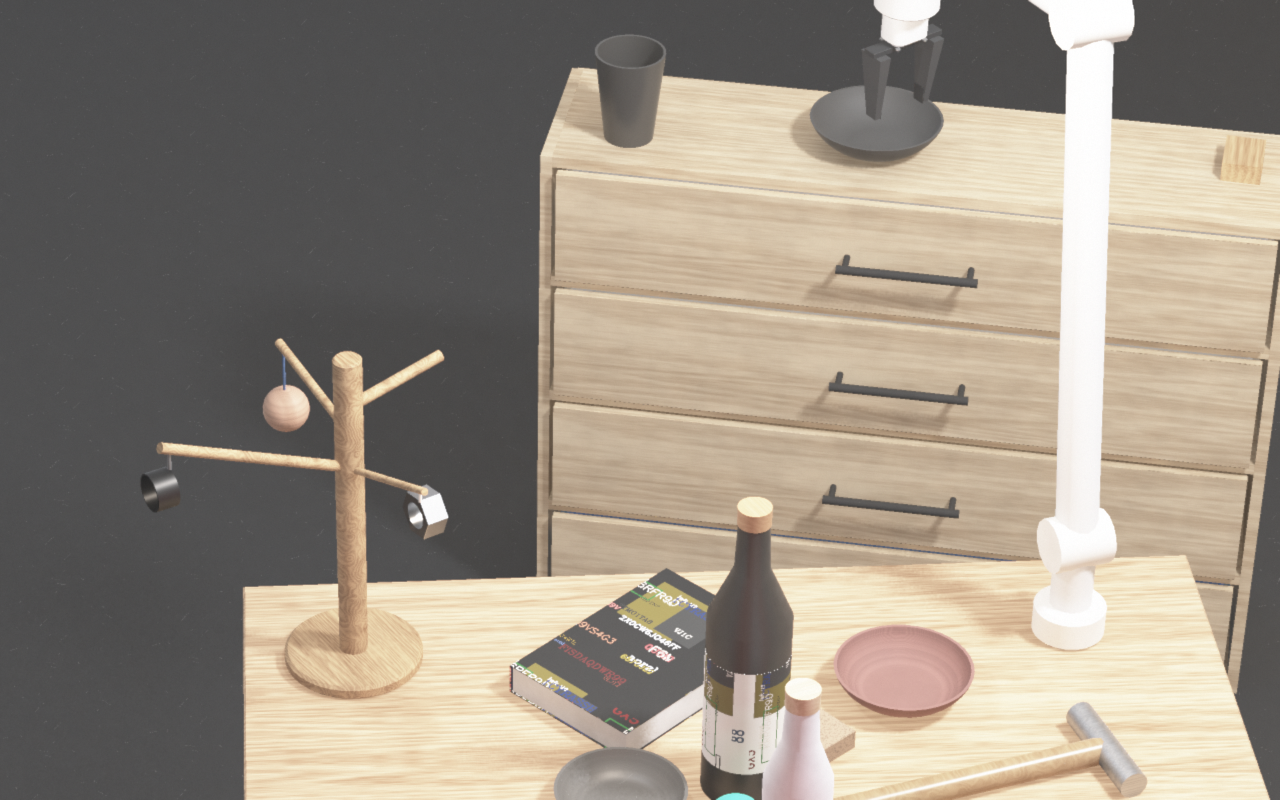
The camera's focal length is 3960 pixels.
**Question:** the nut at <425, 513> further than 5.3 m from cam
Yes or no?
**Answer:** No

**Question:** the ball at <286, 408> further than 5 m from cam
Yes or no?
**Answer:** No

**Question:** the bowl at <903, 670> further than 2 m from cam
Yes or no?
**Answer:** Yes

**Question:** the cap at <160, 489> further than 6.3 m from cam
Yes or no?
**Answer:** No

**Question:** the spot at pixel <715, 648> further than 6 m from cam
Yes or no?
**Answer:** No

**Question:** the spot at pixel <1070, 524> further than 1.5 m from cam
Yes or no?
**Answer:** Yes

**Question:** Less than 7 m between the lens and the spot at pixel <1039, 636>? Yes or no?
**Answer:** Yes

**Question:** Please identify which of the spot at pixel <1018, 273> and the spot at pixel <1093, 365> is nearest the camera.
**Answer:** The spot at pixel <1093, 365>

